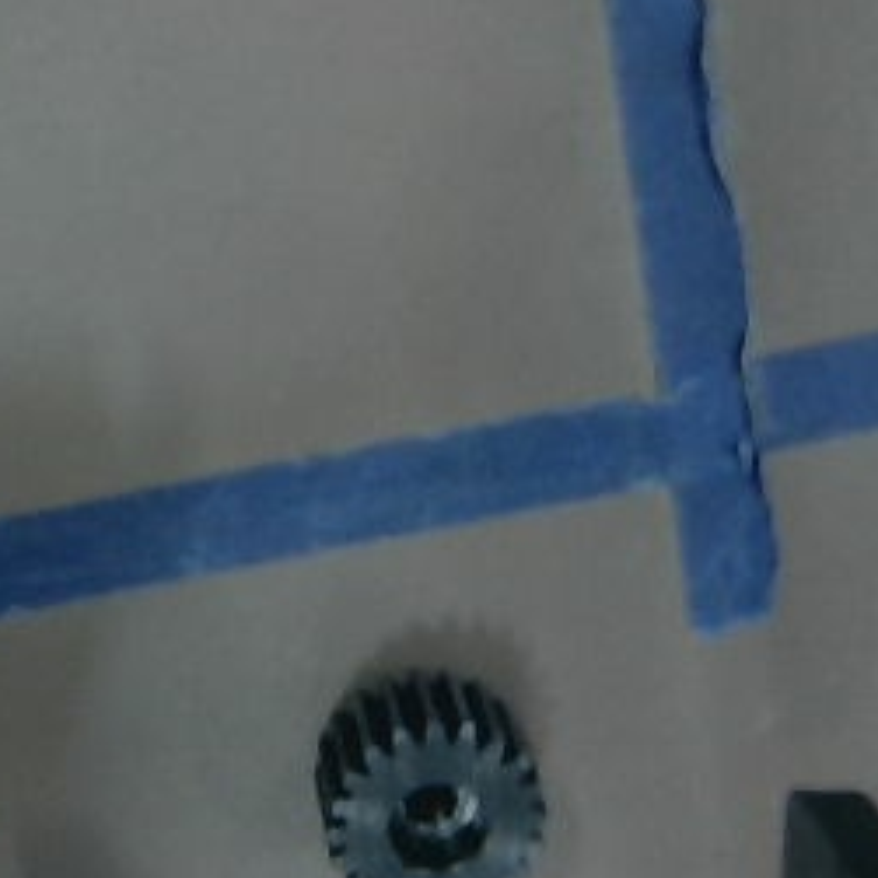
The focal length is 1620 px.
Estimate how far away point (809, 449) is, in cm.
16.2
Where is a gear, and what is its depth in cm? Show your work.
Location: (432, 809)
Edge pixels: (322, 820), (533, 767)
Apparent span = √((533 - 322)² + (820 - 767)²) = 218 px
Actual span ≈ 2.2 cm
Distance from the camera = focal length × actual span / apparent span = 1620 × 2.2 / 218 = 16.3 cm
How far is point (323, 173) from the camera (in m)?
0.15
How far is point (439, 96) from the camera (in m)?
0.15
